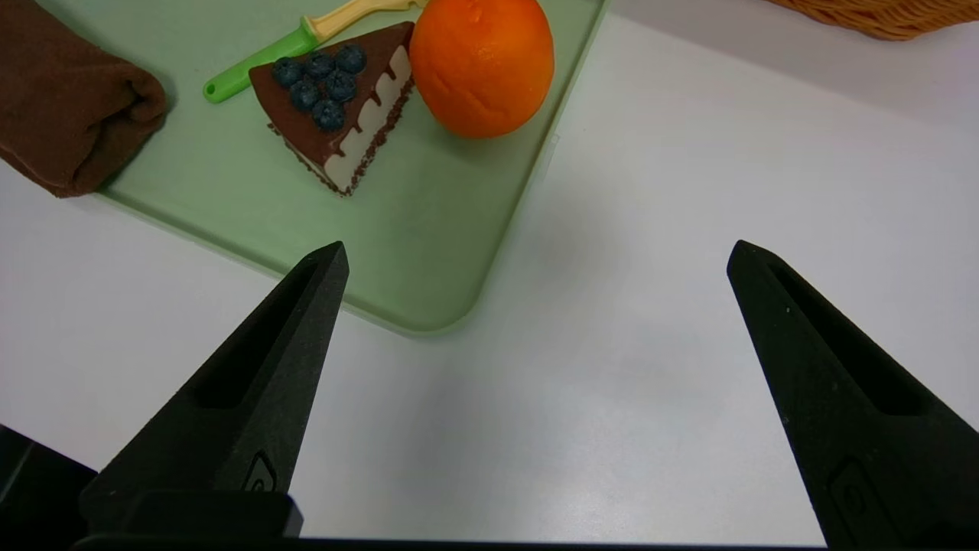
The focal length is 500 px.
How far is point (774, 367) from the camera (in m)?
0.094
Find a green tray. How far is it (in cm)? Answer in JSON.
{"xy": [216, 180], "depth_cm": 29.6}
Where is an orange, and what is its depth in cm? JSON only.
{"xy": [480, 50], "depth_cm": 22.4}
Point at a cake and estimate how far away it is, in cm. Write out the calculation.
Position in the image: (331, 92)
Edges: (330, 46), (366, 167)
Apparent size = sqrt((366 - 330)^2 + (167 - 46)^2) = 126 px
Actual size: about 6.5 cm
Distance from the camera = focal length * actual size / apparent size = 500 * 6.5 / 126 = 25.8 cm
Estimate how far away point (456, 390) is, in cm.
27.6
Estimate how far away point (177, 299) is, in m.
0.290
